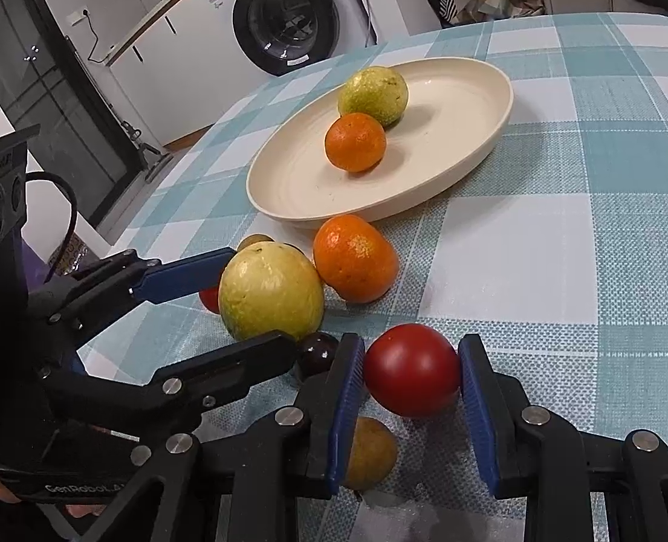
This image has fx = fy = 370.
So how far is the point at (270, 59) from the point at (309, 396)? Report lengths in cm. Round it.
Close to 155 cm.

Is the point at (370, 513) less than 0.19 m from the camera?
Yes

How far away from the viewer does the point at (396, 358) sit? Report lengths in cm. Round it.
Maybe 11 cm.

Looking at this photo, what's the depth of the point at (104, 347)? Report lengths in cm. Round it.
28 cm.

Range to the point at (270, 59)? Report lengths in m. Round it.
Roughly 1.34 m.

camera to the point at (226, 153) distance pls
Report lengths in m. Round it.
Looks like 0.42 m.

